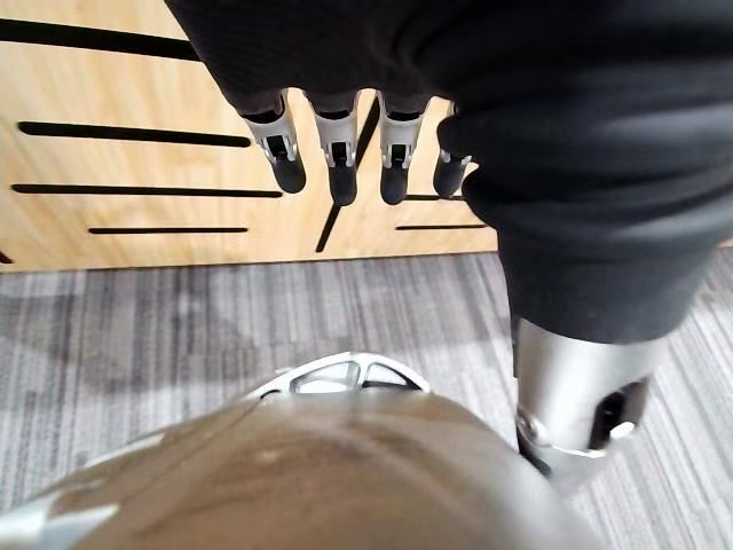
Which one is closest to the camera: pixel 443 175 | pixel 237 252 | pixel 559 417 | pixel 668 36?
pixel 668 36

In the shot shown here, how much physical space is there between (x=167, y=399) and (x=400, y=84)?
0.70 meters

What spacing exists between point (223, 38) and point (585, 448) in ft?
0.42

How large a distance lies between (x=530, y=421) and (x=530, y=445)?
1.2 cm

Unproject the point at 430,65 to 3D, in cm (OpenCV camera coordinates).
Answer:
(1.0, -3.9, 6.2)

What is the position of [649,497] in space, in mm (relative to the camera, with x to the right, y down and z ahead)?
(680, 525, 849)

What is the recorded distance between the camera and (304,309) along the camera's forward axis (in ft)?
2.53

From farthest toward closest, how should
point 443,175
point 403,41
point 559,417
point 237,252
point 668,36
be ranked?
point 237,252 > point 443,175 > point 559,417 > point 403,41 > point 668,36

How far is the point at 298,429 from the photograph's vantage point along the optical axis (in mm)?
152

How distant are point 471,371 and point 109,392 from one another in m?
0.73

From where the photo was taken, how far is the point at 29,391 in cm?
56.8

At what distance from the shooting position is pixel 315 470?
12.1 centimetres

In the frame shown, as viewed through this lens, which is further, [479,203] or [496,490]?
[496,490]

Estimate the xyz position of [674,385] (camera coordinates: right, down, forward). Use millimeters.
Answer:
(876, 293, 1011)

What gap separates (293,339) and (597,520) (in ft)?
2.63

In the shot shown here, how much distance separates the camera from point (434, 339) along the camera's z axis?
83.7 cm

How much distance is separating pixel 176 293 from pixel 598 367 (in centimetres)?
76.8

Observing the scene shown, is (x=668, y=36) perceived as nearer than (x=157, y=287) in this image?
Yes

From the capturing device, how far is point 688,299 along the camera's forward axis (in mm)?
66

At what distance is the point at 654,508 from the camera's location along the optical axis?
0.84 metres

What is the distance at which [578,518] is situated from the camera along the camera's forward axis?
10.7cm

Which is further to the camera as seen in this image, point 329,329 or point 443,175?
point 329,329

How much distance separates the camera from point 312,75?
0.08 metres
